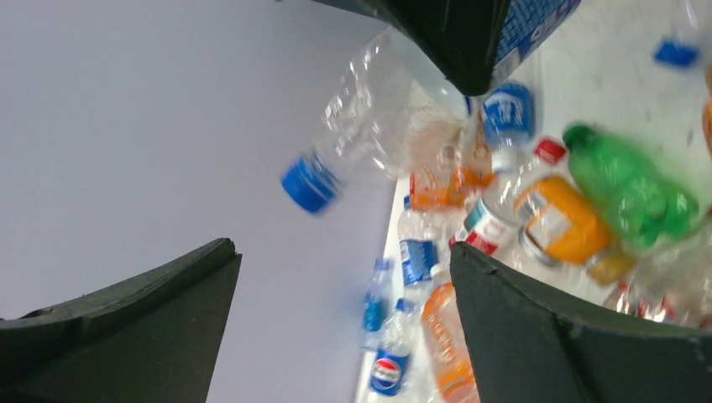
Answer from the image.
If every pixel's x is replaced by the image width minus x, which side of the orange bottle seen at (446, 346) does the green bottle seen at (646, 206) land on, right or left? left
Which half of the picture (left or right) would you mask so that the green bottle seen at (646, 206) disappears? right
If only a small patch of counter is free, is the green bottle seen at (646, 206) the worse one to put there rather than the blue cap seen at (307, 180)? yes
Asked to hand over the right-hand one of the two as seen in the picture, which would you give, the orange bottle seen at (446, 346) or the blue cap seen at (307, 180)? the orange bottle
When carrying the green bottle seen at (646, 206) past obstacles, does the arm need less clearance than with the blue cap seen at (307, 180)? no
